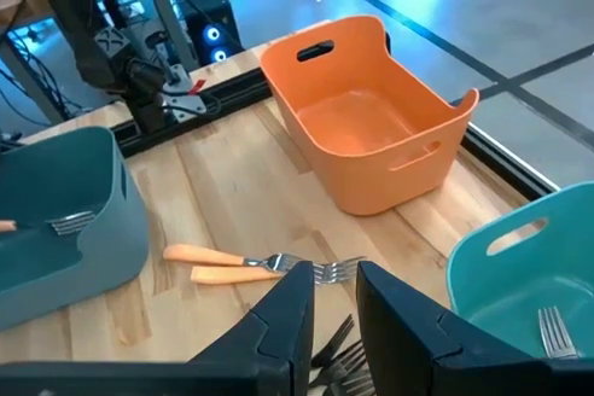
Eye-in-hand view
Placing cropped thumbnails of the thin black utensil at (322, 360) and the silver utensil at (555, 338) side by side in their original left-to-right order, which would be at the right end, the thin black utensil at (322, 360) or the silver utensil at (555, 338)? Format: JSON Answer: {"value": "the silver utensil"}
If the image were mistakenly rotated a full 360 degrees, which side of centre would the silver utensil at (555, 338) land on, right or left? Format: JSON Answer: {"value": "right"}
